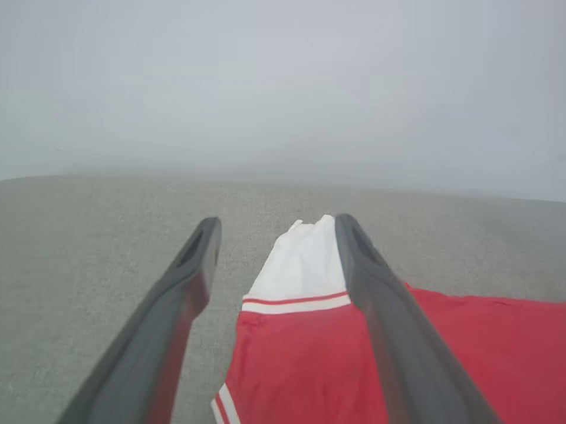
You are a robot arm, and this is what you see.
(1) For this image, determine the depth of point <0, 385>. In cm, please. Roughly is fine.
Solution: 21 cm.
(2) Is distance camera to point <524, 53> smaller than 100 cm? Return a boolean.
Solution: True
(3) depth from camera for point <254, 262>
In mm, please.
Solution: 316 mm.
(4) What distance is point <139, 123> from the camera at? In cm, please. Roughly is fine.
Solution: 53 cm.
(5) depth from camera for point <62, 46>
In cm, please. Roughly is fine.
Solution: 43 cm.
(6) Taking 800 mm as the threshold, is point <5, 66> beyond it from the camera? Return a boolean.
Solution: False
